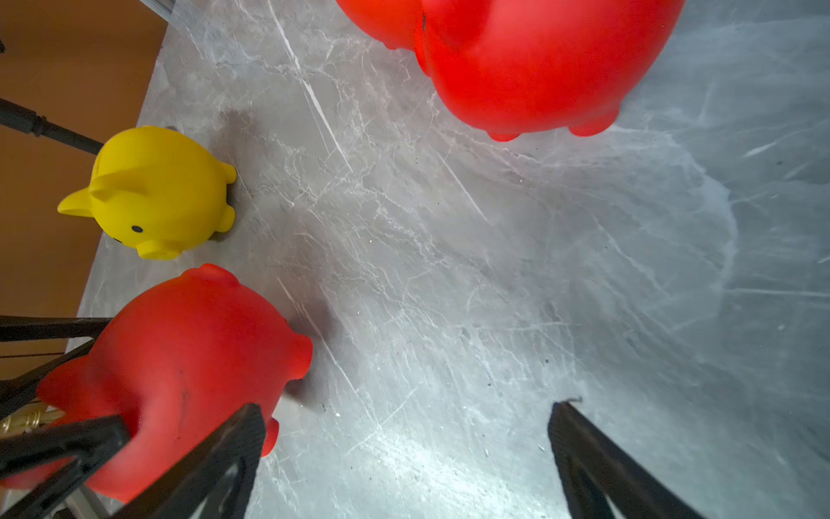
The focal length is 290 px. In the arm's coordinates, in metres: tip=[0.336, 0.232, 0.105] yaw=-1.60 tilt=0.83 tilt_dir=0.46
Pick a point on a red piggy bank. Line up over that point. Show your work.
Red piggy bank: at (197, 350)
Going straight down, the gripper lands at: (477, 380)
Gap right in the picture ≈ -0.118 m
Gap up in the picture ≈ 0.016 m
Picture right, in the arm's axes = (cos(yaw), sin(yaw)) = (cos(-1.60), sin(-1.60)) = (-0.029, -1.000)
Picture up, in the arm's axes = (-sin(yaw), cos(yaw)) = (1.000, -0.029)
Move = gap right × picture right + gap up × picture up = -0.118 × (-0.029, -1.000) + 0.016 × (1.000, -0.029) = (0.019, 0.118) m
New position = tip + move = (0.336, 0.232) + (0.019, 0.118) = (0.355, 0.350) m
Distance to move = √(0.019² + 0.118²) = 0.120 m
Lined up before the move (within 0.02 m)? 0.120 ≥ 0.02, so no
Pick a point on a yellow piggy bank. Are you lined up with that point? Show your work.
Yellow piggy bank: at (154, 197)
Going straight down, the gripper lands at: (477, 380)
Gap right in the picture ≈ -0.260 m
Gap up in the picture ≈ 0.130 m
Picture right, in the arm's axes = (cos(yaw), sin(yaw)) = (cos(-1.60), sin(-1.60)) = (-0.029, -1.000)
Picture up, in the arm's axes = (-sin(yaw), cos(yaw)) = (1.000, -0.029)
Move = gap right × picture right + gap up × picture up = -0.260 × (-0.029, -1.000) + 0.130 × (1.000, -0.029) = (0.138, 0.256) m
New position = tip + move = (0.336, 0.232) + (0.138, 0.256) = (0.474, 0.488) m
Distance to move = √(0.138² + 0.256²) = 0.291 m
Lined up (within 0.02 m)? 0.291 ≥ 0.02, so no
